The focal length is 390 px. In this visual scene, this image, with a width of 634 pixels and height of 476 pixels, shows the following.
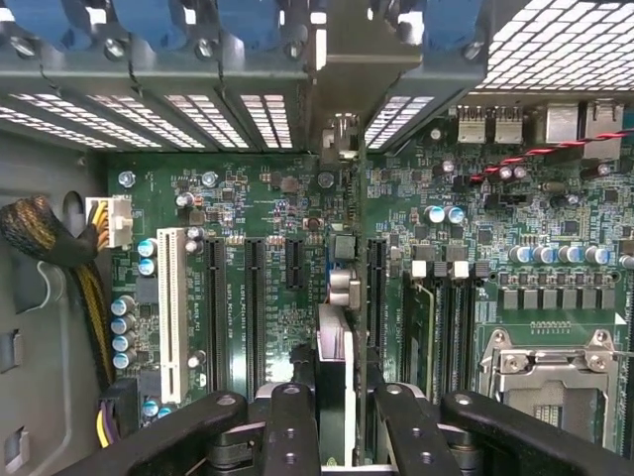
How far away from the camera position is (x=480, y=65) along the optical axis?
3.57 inches

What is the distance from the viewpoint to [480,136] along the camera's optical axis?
7.19 inches

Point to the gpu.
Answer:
(337, 367)

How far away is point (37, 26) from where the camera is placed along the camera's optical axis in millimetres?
78

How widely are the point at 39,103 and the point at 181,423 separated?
9.7 centimetres

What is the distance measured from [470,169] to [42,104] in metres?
0.181

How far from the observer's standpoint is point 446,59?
89mm

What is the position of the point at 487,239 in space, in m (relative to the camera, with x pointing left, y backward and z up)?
(-0.090, -0.202, 0.002)

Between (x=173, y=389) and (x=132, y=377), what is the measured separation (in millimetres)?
27

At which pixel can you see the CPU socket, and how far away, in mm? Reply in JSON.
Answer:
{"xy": [551, 383], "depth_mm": 206}

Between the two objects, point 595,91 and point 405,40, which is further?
point 595,91

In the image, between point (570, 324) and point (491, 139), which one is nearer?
point (491, 139)

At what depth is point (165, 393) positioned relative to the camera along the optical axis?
0.625 feet

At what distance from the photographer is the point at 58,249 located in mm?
136

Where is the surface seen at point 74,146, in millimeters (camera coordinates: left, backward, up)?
(106, -170, 43)

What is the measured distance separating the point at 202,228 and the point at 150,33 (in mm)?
126

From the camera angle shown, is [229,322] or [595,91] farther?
[229,322]

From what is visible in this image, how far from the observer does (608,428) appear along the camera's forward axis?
0.688ft

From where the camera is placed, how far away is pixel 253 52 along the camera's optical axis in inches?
3.46
